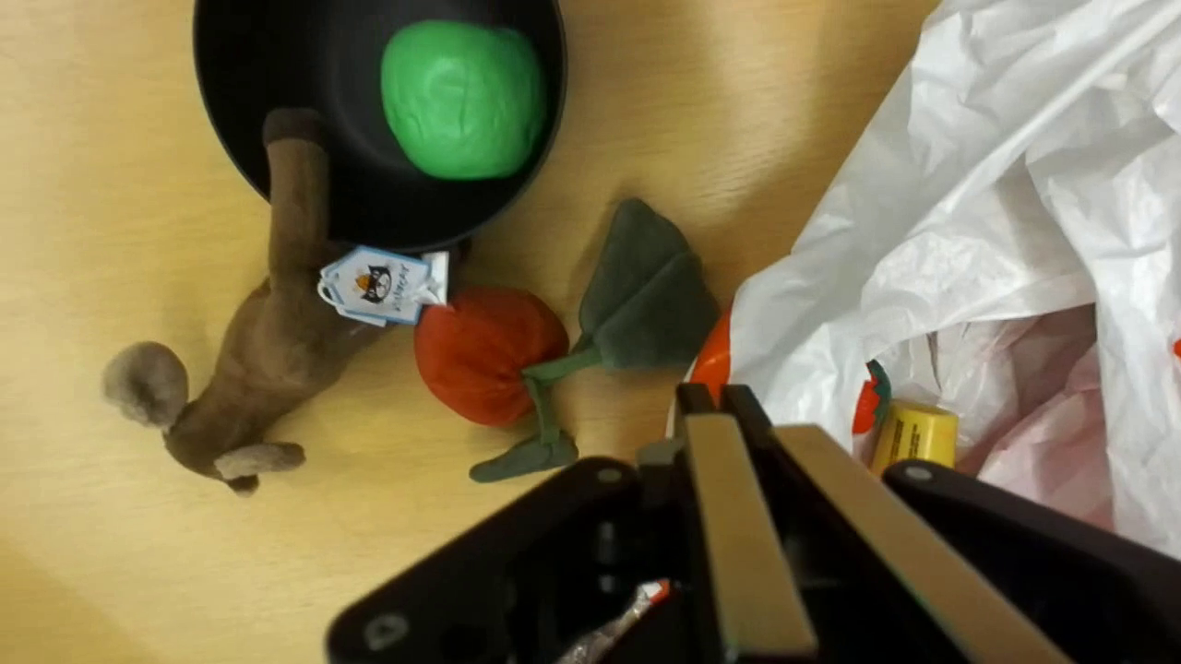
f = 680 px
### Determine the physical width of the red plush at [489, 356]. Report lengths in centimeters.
about 5.9cm

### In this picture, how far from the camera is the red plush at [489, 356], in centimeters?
about 34.7cm

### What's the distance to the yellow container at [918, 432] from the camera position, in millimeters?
about 379mm

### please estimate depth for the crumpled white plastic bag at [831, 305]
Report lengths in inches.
about 10.9in

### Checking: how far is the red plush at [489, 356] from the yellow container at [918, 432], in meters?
about 0.241m

